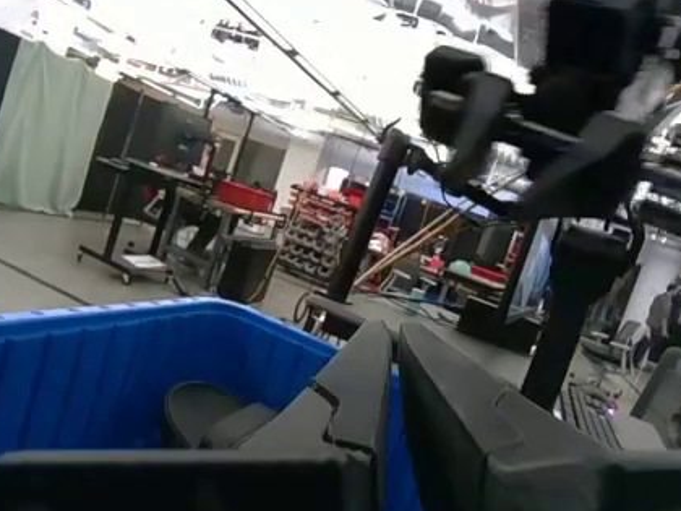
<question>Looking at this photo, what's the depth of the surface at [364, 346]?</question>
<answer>Depth: 9.0 cm.</answer>
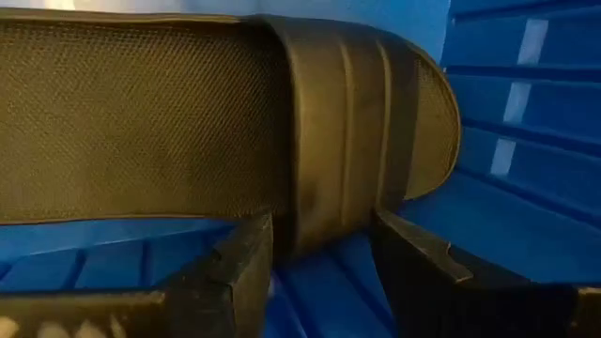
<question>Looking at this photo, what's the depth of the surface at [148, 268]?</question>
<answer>Depth: 15.1 cm.</answer>
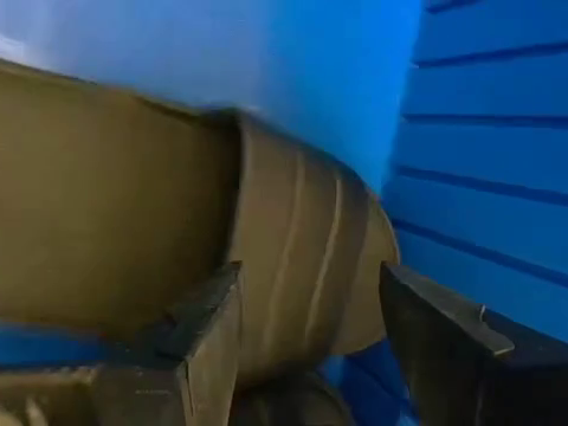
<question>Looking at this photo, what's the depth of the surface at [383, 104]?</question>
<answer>Depth: 22.0 cm.</answer>
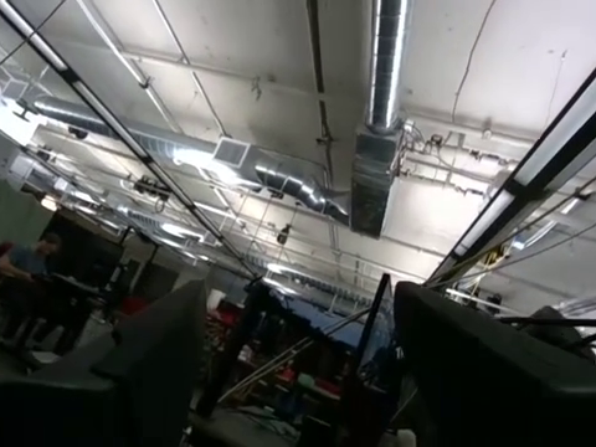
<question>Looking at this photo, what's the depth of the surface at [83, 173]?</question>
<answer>Depth: 457.0 cm.</answer>
